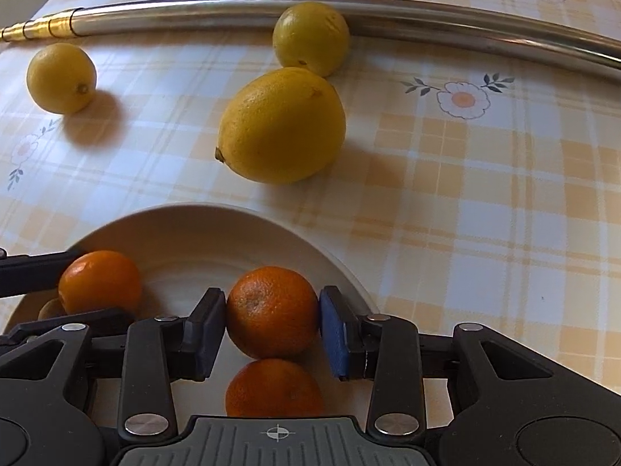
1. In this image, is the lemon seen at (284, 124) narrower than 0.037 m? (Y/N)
N
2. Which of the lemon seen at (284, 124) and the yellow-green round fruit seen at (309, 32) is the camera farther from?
the yellow-green round fruit
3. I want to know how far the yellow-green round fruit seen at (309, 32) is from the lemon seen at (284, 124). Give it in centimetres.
7.9 cm
